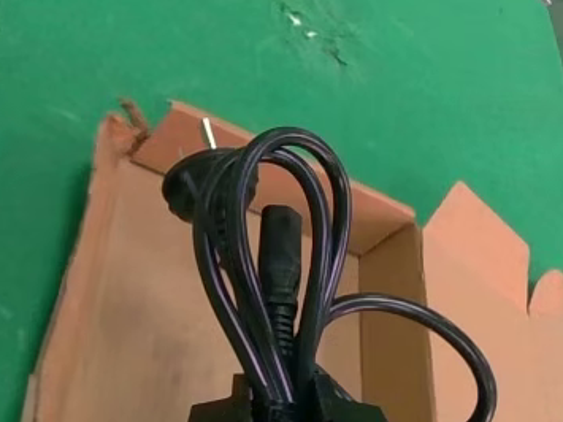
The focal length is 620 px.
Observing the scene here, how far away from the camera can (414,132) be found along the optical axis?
1.749 ft

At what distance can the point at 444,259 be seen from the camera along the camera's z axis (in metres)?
0.412

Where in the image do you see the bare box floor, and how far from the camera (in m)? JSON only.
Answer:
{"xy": [126, 343], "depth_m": 0.310}

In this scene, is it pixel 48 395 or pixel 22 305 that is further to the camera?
pixel 22 305

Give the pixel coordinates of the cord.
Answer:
(264, 240)

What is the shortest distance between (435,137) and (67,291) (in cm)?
37.9

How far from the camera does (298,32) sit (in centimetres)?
49.7

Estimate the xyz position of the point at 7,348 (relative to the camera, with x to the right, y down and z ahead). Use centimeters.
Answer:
(-12.4, 6.2, 27.7)

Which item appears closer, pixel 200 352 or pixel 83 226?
pixel 83 226

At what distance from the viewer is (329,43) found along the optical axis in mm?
515

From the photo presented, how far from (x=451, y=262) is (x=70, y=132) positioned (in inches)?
9.98

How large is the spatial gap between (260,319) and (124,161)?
0.725ft

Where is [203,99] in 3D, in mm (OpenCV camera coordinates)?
(-52, -75, 408)

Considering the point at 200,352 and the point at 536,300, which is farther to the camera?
the point at 536,300

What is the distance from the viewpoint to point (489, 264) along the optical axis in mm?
464

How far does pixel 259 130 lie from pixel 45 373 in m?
0.232

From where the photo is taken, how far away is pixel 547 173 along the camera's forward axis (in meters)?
0.636

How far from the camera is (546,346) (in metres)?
0.510

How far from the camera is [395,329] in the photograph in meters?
0.385
